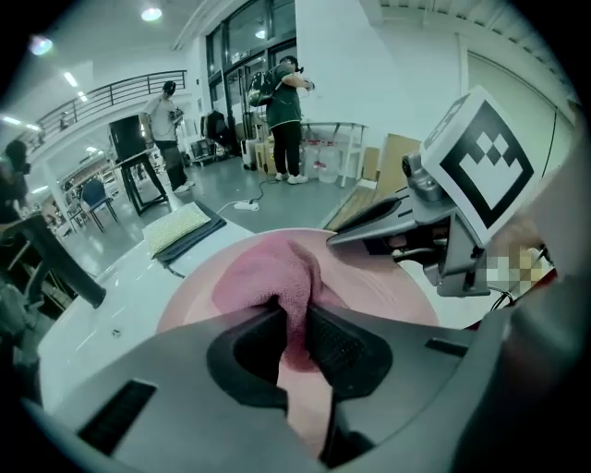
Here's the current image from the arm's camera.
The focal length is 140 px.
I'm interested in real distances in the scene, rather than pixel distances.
Quick check: how far is the spot at pixel [340, 130] from the spot at pixel [274, 151]? No need to be exact.
0.9 m

delta depth the spot at pixel [259, 174] vs the spot at pixel [409, 149]? No need to be exact.
0.7 m

The spot at pixel [262, 127] and the spot at pixel [229, 167]: which one is nearer to the camera?
the spot at pixel [262, 127]

Determine whether the spot at pixel [274, 151] is located at a distance greater than 0.91 m from the camera.
yep

What's the range from the camera to the spot at pixel [397, 162]? No need to be exact.
1.6 m

What's the camera depth reading for the spot at pixel [340, 130]? No need to be exact.
1.6 m

